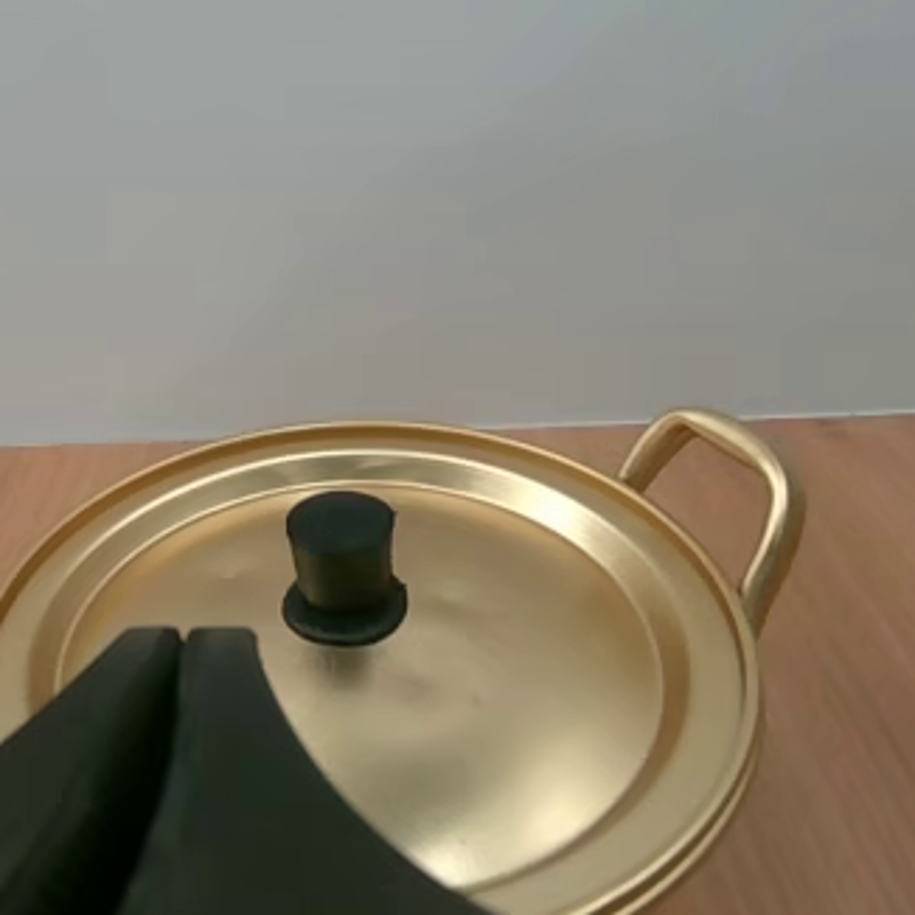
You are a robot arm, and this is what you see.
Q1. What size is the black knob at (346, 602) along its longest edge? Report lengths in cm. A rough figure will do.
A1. I'd say 3 cm.

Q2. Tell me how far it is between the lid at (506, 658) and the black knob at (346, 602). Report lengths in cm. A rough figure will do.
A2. 3 cm

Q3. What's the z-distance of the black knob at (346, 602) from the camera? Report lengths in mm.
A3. The camera is 231 mm from the black knob at (346, 602).

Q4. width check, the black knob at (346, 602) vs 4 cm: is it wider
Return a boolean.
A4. False

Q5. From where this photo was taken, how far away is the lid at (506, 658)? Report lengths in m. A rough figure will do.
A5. That's 0.23 m.

